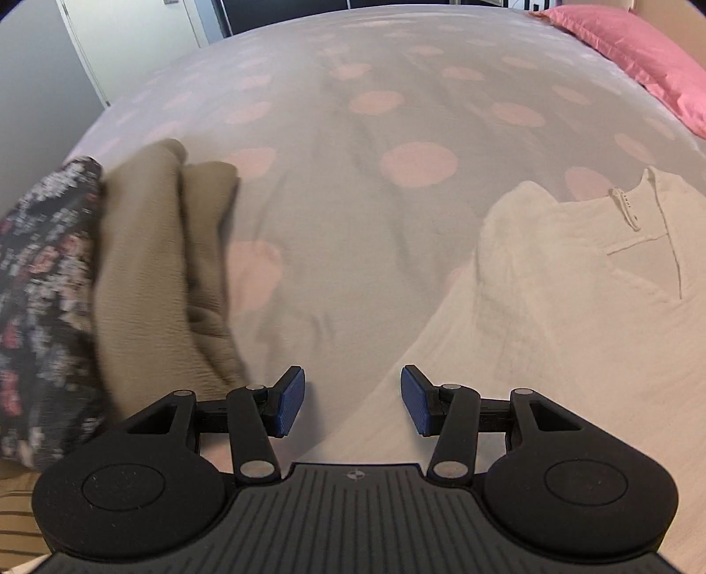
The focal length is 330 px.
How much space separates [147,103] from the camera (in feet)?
1.950

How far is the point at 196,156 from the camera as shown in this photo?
36.1 centimetres

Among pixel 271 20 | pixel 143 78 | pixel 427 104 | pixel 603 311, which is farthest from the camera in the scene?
pixel 271 20

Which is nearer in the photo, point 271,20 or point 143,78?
point 143,78

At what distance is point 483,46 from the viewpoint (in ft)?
1.695

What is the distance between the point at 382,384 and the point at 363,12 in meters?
1.192

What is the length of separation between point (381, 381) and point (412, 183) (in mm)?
175

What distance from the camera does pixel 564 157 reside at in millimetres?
284

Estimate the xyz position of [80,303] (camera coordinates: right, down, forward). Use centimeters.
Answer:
(-15.6, 0.4, 14.0)

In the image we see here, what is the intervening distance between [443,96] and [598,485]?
1.486 feet

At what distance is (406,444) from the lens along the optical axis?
16.3 centimetres

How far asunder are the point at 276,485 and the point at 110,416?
134 millimetres

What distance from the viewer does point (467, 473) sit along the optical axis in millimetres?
60

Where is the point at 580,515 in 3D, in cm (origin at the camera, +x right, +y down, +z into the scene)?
(4.2, 4.1, 4.1)

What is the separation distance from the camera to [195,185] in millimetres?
249

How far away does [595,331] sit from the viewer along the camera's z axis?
7.05 inches

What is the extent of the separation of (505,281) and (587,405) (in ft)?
0.330

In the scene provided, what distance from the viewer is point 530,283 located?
20.6 cm

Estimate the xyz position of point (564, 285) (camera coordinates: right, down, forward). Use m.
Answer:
(0.149, -0.008, 0.201)

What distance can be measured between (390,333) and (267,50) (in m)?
0.778

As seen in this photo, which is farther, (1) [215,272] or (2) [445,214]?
(2) [445,214]

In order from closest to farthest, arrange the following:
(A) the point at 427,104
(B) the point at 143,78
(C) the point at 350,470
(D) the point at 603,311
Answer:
(C) the point at 350,470 < (D) the point at 603,311 < (A) the point at 427,104 < (B) the point at 143,78

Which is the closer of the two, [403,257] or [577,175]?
[403,257]
